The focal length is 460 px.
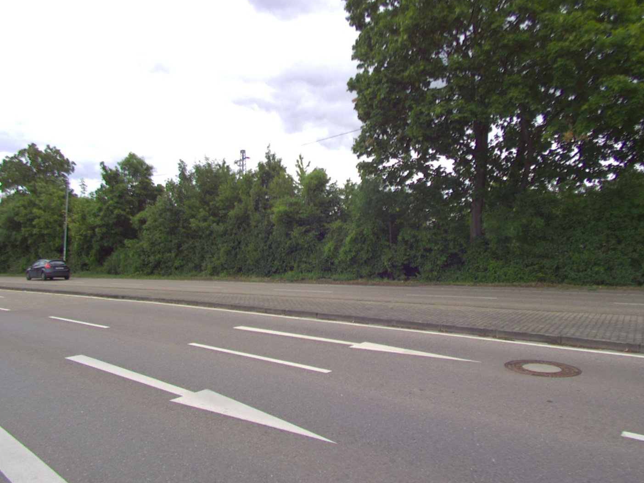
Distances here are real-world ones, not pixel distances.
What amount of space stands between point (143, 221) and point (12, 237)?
17383 millimetres

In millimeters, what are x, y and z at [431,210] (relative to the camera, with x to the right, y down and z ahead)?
(4953, -1389, 20930)

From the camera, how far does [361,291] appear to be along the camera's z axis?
58.0 ft

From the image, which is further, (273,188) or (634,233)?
(273,188)

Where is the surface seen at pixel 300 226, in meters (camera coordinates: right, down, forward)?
(-1.21, -0.80, 25.47)

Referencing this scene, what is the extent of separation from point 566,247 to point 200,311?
13.7 metres

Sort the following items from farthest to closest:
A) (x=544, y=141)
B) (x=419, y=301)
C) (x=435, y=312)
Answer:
(x=544, y=141) → (x=419, y=301) → (x=435, y=312)

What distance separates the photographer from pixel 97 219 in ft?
116

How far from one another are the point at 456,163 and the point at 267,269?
37.3ft

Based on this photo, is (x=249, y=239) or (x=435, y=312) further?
(x=249, y=239)

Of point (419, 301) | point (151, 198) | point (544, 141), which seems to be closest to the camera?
point (419, 301)

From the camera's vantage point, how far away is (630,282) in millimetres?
16350

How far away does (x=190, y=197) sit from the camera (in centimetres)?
3165

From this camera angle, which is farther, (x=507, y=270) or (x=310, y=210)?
(x=310, y=210)

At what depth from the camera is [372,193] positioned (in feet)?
68.4

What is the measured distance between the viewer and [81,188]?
131 feet

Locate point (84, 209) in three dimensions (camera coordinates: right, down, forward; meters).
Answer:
(-19.68, -2.62, 37.43)

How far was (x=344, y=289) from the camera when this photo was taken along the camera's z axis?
18.5 metres

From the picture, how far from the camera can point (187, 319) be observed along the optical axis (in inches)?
410

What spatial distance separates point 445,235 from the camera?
66.2ft

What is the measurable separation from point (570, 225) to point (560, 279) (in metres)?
2.05

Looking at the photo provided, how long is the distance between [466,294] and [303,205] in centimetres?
1210

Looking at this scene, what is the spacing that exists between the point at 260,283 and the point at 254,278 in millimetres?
2063
